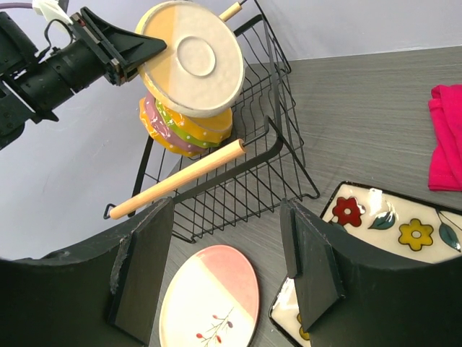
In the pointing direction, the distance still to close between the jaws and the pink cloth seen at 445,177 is 0.139 m.
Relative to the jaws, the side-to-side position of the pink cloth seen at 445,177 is 0.268 m right.
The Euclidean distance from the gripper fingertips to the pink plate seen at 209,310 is 0.373 m.
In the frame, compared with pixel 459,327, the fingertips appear higher.
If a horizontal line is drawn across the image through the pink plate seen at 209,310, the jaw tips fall above it.
